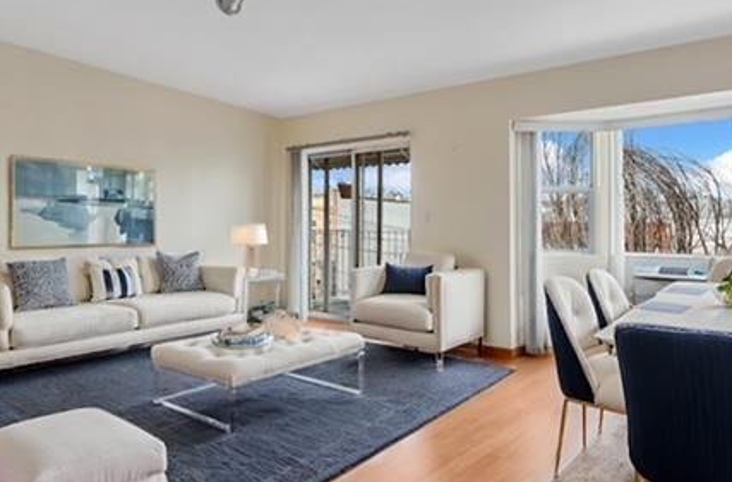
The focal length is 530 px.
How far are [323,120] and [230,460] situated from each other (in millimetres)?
4285

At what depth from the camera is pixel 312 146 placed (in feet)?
20.7

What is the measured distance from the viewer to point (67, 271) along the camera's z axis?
4.75 metres

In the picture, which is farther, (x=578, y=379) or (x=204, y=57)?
(x=204, y=57)

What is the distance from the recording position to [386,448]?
113 inches

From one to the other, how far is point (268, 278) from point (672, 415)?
4782mm

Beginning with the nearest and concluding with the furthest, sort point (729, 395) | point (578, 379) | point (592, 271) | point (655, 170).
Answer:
point (729, 395) → point (578, 379) → point (592, 271) → point (655, 170)

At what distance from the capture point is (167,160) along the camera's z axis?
224 inches

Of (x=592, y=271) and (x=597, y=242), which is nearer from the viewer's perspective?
(x=592, y=271)

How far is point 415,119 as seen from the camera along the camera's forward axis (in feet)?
17.4

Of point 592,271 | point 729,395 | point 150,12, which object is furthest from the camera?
point 150,12

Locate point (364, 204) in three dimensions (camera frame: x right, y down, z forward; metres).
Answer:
(0.00, -0.43, 6.19)

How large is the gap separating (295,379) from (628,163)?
348 centimetres

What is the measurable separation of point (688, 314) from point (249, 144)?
519cm

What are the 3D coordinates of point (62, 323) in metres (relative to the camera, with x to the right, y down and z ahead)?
(-2.26, 0.61, 4.23)

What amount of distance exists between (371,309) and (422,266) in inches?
26.2

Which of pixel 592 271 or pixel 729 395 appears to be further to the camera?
pixel 592 271

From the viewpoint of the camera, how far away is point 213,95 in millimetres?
5916

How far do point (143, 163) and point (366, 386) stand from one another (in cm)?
331

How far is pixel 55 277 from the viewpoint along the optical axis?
4578 millimetres

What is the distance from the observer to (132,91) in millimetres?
5395

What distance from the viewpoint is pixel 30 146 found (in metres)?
4.76

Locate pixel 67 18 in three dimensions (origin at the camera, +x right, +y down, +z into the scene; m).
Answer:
(-2.17, -1.65, 4.00)
